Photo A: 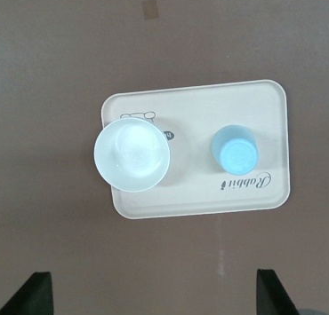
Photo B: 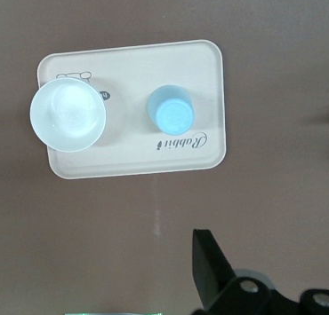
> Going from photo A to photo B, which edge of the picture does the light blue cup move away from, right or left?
Right
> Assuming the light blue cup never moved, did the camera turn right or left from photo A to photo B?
Right
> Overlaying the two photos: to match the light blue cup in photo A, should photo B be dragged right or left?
Right
